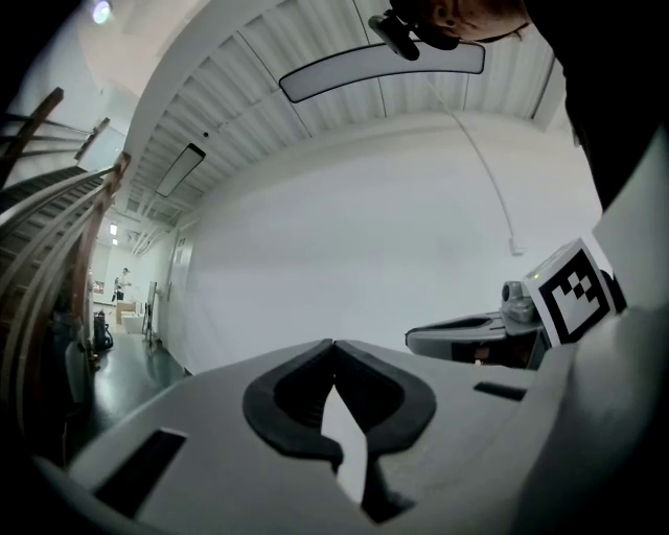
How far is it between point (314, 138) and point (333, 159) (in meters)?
0.498

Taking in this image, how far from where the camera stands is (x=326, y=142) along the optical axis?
4.172ft

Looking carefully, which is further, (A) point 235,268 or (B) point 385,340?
(A) point 235,268

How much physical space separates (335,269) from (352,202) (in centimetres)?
46.5

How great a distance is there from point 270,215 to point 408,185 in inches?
43.70

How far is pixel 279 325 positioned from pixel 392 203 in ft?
3.572

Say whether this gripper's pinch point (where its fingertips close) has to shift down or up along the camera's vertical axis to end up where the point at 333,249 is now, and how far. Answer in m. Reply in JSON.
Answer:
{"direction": "up", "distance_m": 0.146}

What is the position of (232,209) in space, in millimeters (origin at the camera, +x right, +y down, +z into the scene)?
(-1176, -637, 1612)

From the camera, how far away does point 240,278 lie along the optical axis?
1.276 meters

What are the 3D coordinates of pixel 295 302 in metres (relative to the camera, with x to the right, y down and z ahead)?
(-0.251, 0.254, 1.006)

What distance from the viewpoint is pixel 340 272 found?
933mm

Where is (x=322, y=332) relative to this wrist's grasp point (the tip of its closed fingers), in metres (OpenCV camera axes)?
(-0.073, 0.356, 0.781)

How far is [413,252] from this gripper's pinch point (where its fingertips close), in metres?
0.818

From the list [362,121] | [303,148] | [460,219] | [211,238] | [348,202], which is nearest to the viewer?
[460,219]

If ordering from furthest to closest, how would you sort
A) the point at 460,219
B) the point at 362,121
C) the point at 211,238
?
1. the point at 211,238
2. the point at 362,121
3. the point at 460,219

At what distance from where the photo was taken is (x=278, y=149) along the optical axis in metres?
1.552

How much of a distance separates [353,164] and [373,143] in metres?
0.267

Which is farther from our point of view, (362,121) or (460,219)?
(362,121)

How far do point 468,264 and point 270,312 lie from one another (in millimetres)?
1272

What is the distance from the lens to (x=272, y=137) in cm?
138.1

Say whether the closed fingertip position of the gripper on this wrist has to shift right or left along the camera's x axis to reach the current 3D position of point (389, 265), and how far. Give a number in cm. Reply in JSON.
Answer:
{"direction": "right", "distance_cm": 29.6}

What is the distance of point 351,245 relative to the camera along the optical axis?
3.101ft

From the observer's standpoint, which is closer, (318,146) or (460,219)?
(460,219)

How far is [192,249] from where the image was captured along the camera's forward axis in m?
1.896

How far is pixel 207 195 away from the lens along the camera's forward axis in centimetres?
212.6

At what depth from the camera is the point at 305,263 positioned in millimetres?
1041

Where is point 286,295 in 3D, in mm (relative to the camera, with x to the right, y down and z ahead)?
(-318, 214, 1044)
